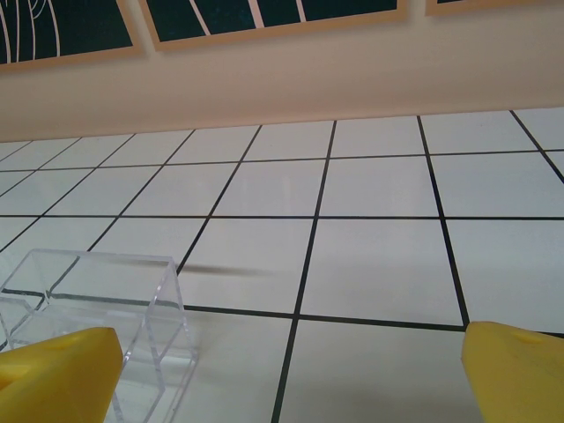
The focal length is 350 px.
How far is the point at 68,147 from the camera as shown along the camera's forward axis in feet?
1.727

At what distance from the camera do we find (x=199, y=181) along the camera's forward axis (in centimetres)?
37.7

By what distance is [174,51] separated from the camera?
1.561 ft

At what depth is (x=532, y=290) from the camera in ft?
0.688

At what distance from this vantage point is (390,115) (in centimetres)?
46.1

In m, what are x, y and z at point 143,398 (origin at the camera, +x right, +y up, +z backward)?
(-0.078, -0.103, -0.194)

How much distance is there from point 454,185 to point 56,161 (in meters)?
0.508

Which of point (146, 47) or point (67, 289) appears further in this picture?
point (146, 47)

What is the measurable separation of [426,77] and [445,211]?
0.228 metres

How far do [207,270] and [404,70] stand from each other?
13.52 inches

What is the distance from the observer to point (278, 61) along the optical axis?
0.454m

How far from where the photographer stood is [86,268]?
29.1cm

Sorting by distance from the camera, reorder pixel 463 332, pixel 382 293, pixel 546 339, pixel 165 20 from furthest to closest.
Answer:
1. pixel 165 20
2. pixel 382 293
3. pixel 463 332
4. pixel 546 339

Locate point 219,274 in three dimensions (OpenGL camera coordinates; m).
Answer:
(-0.047, -0.045, -0.262)

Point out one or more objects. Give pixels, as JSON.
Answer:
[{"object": "clear plastic box", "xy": [98, 300]}]

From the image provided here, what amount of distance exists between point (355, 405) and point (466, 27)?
411 mm

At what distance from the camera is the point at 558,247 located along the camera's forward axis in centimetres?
23.3

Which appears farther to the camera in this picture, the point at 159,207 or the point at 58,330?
the point at 159,207
